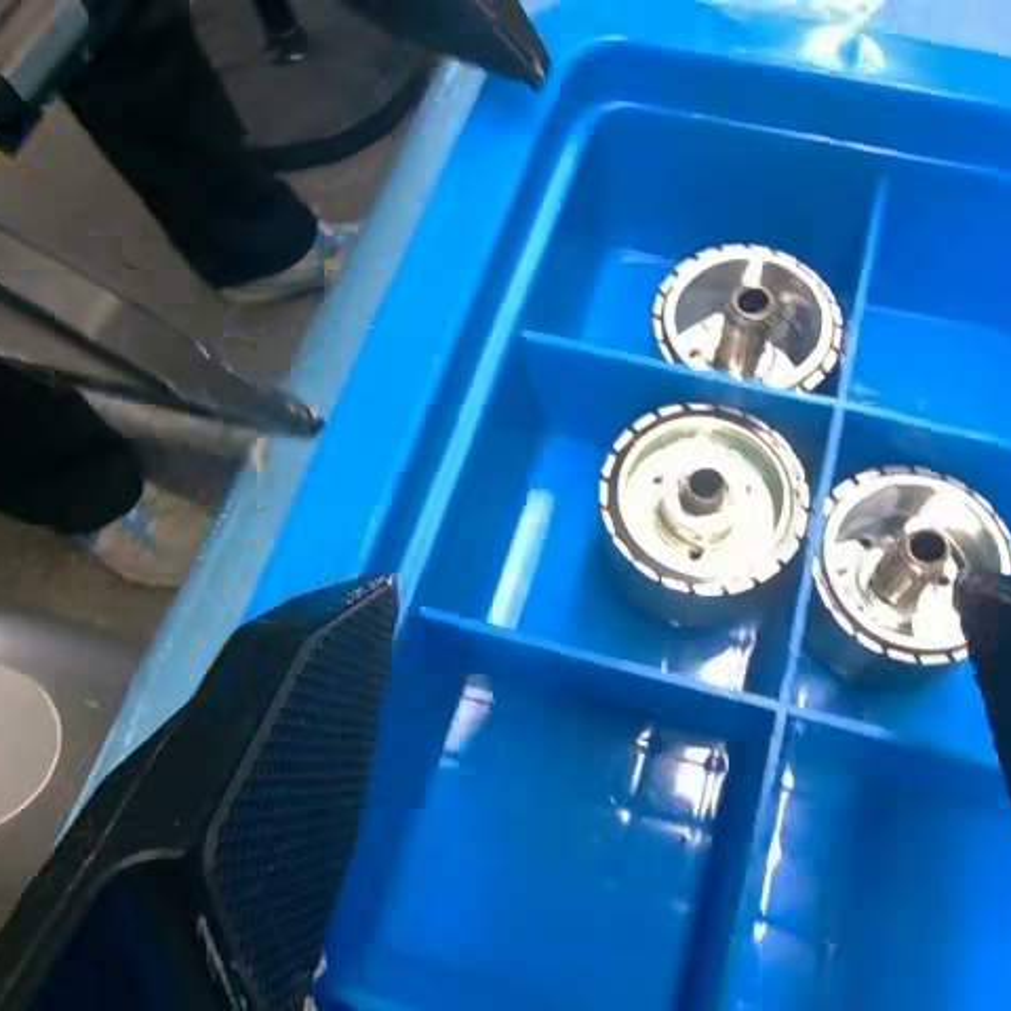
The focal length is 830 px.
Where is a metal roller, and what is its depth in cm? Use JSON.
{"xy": [704, 493], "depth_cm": 14.8}
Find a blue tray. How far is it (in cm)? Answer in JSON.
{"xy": [658, 816], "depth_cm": 15.3}
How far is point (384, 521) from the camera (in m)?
0.13
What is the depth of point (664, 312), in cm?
16.6
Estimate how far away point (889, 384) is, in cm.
18.7
